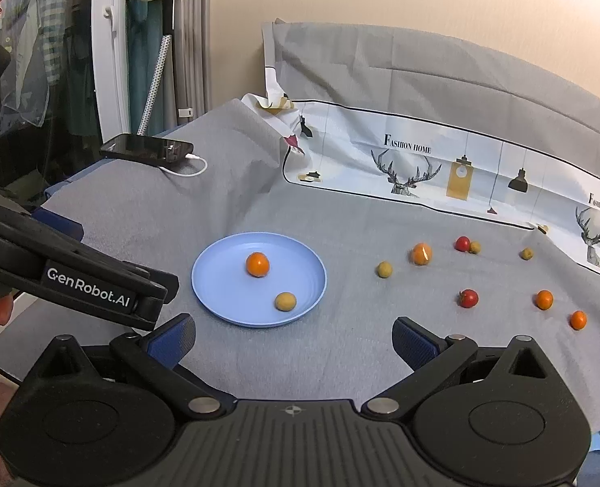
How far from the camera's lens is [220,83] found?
108.5 cm

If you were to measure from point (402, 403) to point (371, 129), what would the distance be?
0.791m

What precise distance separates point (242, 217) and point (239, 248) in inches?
4.01

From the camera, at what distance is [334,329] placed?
411 millimetres

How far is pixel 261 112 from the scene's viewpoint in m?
0.673

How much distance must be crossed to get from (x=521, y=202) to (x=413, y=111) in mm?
385

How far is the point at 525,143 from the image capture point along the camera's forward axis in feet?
1.954

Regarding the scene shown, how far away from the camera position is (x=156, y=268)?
15.37 inches

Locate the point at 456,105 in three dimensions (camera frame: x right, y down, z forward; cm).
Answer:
(40.4, -35.4, 64.7)

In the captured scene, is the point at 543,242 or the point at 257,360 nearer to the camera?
the point at 257,360

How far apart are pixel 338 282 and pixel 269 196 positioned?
28.8 cm

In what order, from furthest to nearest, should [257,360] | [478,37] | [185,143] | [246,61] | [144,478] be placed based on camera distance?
[246,61] > [478,37] > [185,143] > [257,360] > [144,478]

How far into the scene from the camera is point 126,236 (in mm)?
362

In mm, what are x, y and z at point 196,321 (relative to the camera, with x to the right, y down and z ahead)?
(-142, 107, 392)

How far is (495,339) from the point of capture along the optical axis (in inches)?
15.43

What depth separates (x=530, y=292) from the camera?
0.476 metres

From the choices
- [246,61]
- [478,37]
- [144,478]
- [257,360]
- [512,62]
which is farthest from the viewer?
[246,61]

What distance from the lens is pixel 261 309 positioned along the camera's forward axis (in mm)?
421

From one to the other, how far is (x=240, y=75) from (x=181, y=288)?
950 millimetres

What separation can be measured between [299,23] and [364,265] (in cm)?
73.6

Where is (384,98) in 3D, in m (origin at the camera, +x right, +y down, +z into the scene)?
(0.222, -0.380, 0.712)

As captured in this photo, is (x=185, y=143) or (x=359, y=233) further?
(x=359, y=233)

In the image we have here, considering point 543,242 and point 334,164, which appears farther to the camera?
point 334,164
